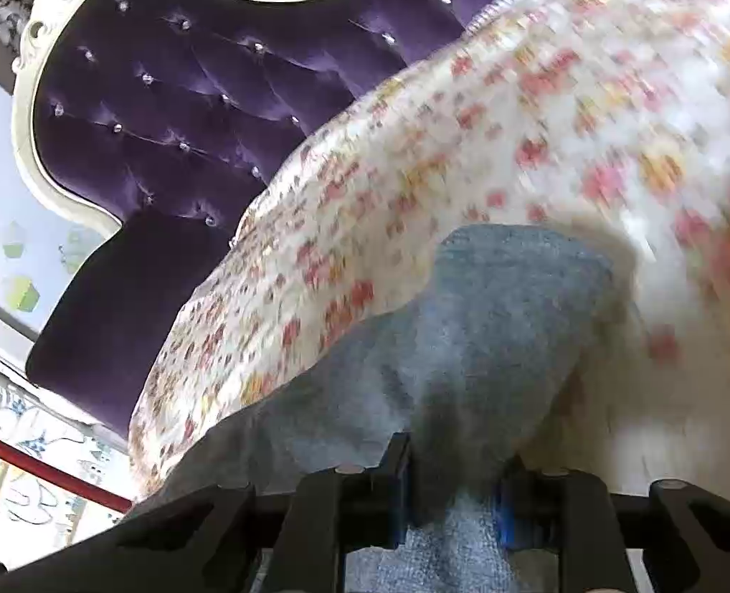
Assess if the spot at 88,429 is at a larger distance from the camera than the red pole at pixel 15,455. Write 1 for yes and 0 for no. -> 1
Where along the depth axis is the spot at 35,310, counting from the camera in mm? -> 877mm
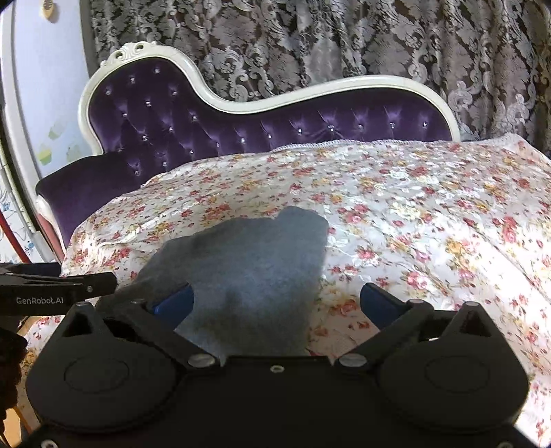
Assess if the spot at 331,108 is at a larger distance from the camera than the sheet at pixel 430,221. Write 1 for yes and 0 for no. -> 1
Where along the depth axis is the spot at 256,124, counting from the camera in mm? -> 783mm
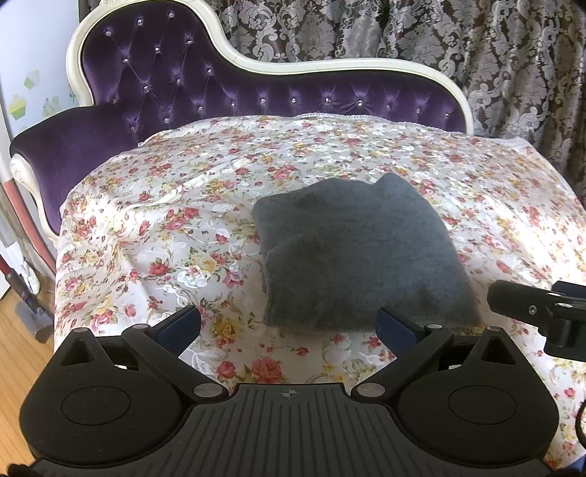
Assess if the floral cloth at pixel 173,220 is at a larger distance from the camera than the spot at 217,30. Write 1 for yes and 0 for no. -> 0
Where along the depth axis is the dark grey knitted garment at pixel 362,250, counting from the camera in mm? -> 246mm
